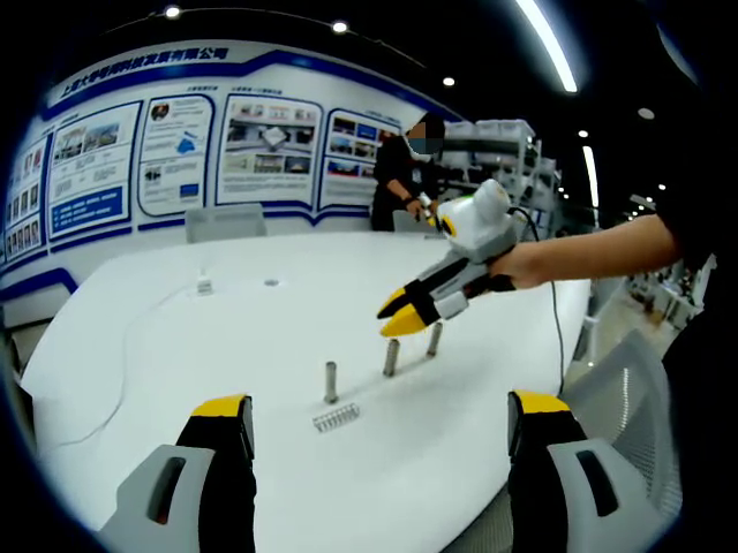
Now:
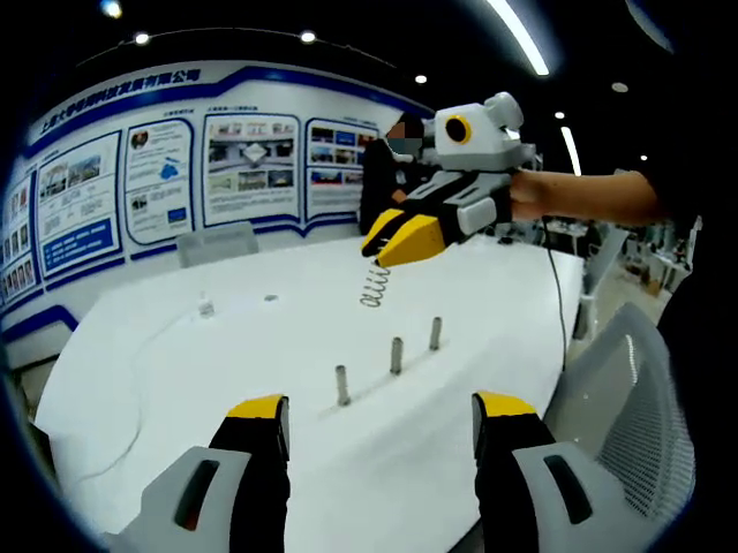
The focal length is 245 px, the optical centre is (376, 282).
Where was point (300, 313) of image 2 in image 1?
[299, 302]
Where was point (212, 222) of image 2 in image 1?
[224, 201]
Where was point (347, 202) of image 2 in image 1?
[361, 195]
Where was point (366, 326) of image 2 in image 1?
[364, 323]
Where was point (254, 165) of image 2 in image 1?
[272, 148]
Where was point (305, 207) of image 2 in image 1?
[318, 196]
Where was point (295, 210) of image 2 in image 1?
[308, 198]
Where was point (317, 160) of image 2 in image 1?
[336, 151]
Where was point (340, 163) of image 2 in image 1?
[359, 156]
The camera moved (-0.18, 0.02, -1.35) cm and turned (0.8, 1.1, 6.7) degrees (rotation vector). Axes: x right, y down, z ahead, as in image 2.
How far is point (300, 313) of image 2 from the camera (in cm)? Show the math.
In image 1: (299, 302)
Lens distortion: small
Without the rotation = (299, 302) rotated by (-0.8, -1.1, -6.7) degrees = (297, 315)
Disparity in x = 297 - 300 = -3 px, too small to triangulate
Depth ≈ 50.6 cm
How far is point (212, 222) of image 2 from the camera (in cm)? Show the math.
In image 1: (224, 201)
Lens distortion: too large to triangulate
Depth ≈ 173.5 cm
